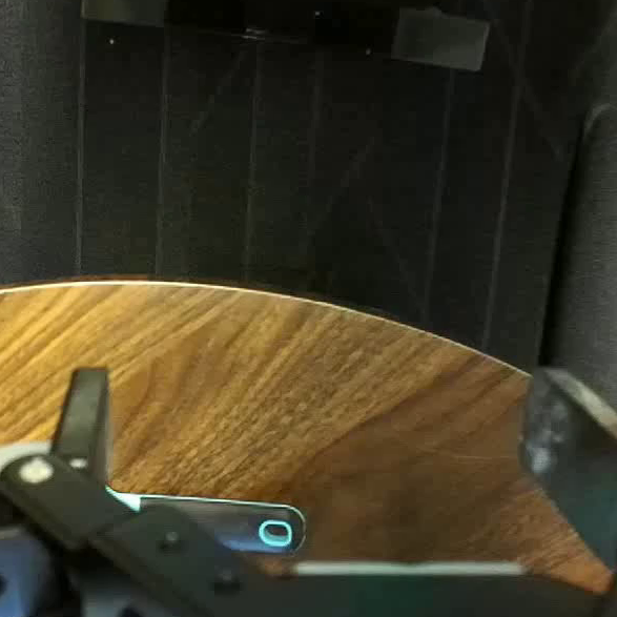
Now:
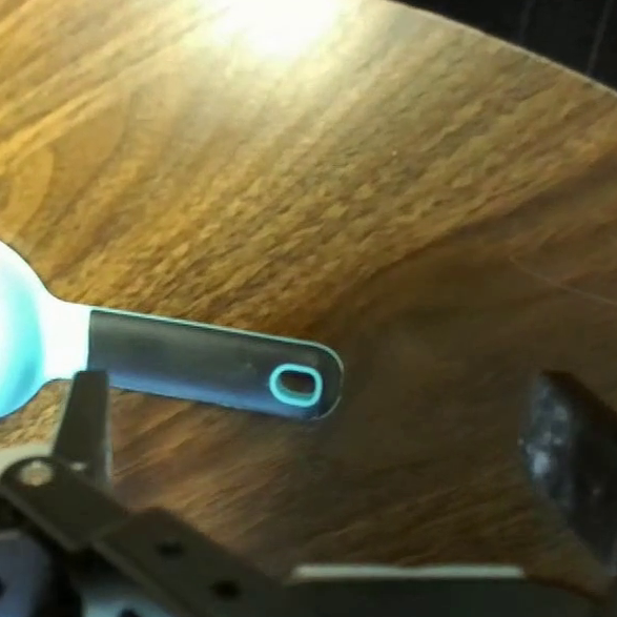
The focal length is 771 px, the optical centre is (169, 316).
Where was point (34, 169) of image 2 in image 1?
hidden
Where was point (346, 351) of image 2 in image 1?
[304, 507]
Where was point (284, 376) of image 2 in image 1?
[267, 528]
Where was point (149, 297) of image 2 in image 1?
[176, 484]
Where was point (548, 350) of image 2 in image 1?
[430, 490]
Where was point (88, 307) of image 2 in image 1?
[138, 494]
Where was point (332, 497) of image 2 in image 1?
hidden
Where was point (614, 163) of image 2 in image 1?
[446, 376]
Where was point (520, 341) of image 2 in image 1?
[412, 486]
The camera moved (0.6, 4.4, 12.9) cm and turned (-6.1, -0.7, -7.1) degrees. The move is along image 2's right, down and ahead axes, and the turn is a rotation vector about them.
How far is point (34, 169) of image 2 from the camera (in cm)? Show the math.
In image 1: hidden, so can't triangulate
Estimated depth ~ 21.6 cm
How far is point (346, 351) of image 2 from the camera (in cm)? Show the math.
In image 1: (304, 507)
Lens distortion: small
Without the rotation = (304, 507) rotated by (6.1, 0.7, 7.1) degrees = (292, 438)
Parallax in y = 438 - 351 = 87 px
Pixels from centre = 438 - 316 = 122 px
Depth = (focal length * move down - pixels from centre * move ahead) / parallax = (771 * 4.4 - 122 * 12.9) / 87 = (3392.4 - 1573.8) / 87 = 1818.6 / 87 = 20.9 cm
